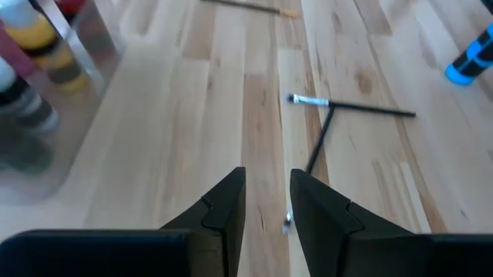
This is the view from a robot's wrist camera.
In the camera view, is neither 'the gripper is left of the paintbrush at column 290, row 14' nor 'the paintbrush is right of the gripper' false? yes
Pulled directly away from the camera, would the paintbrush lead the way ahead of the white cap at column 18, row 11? yes
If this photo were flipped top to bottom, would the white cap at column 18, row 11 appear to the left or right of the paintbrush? left
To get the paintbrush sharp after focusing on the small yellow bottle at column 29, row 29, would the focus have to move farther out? yes
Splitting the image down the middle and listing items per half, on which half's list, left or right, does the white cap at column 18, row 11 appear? left
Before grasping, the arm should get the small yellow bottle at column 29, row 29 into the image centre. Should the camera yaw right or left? left
